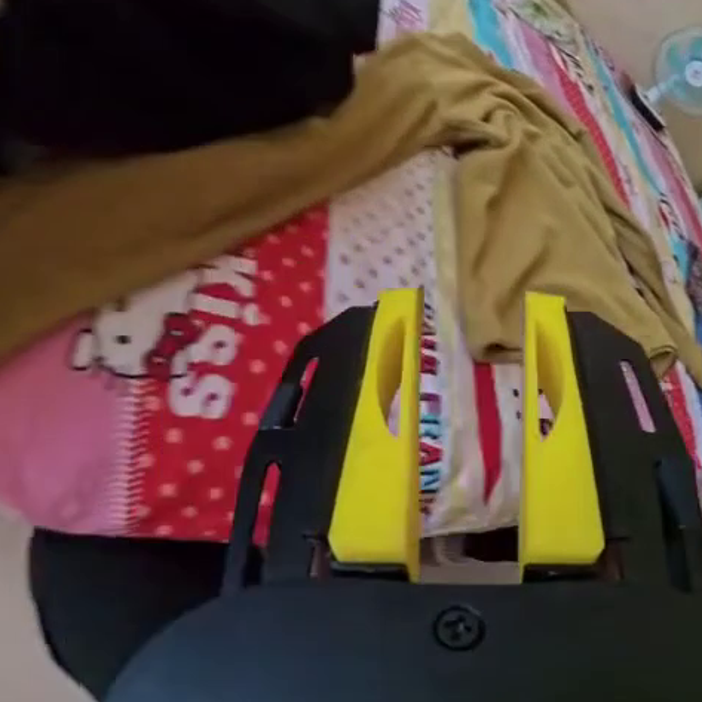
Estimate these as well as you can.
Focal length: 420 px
Prompt: Judging from the image, how far is the surface at (269, 250) from the surface at (242, 119)? Use cm.
Response: ~8.0 cm

Prompt: What's the range from the camera to the surface at (212, 229)? Use cm.
Response: ~23.6 cm

Prompt: Between the surface at (221, 509) and the surface at (348, 175), what's closest to the camera?
Response: The surface at (221, 509)

Prompt: How far apart, point to point, are the surface at (665, 195) and the surface at (348, 175)? Use cm.
Response: ~96.5 cm

Prompt: How far into the scene is the surface at (242, 119), counting from the camera? Use cm.
Response: ~21.9 cm

Prompt: Could you estimate how far the surface at (665, 195) is from the camera? Use cm.
Response: ~79.6 cm

